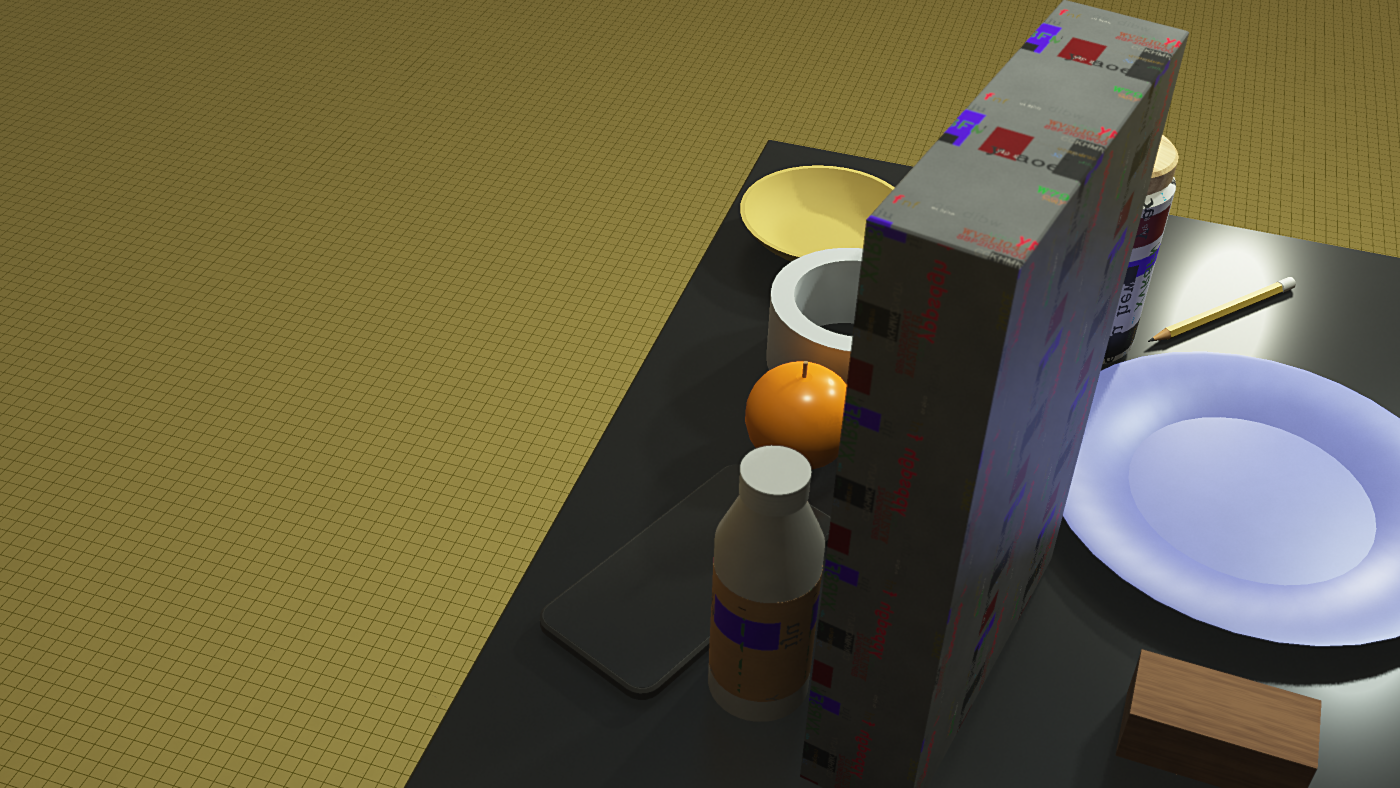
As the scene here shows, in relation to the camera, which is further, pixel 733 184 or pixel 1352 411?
pixel 733 184

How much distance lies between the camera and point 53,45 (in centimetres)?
280.2

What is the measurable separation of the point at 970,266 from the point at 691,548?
0.34 m

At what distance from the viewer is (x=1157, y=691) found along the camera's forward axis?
67.5 cm

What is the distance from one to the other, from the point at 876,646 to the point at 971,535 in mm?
75

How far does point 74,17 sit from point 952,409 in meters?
2.82

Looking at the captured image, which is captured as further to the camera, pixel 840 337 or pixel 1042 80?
pixel 840 337

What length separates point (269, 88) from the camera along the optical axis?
269.9 cm

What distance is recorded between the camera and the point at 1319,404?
2.840 ft

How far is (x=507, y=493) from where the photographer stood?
1.91 meters

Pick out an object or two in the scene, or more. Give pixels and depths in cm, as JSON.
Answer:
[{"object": "bottle", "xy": [765, 589], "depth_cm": 63.5}, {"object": "box", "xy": [976, 385], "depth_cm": 49.1}]

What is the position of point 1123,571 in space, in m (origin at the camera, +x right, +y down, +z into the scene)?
(0.217, 0.091, 0.756)

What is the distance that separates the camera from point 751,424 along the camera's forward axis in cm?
80.7

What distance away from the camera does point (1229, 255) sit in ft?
3.28

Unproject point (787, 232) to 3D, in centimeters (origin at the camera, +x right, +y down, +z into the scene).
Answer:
(5.9, -10.9, 100.0)

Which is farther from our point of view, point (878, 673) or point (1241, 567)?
point (1241, 567)

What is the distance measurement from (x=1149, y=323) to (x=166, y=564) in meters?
1.30

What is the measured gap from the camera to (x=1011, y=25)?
117.12 inches
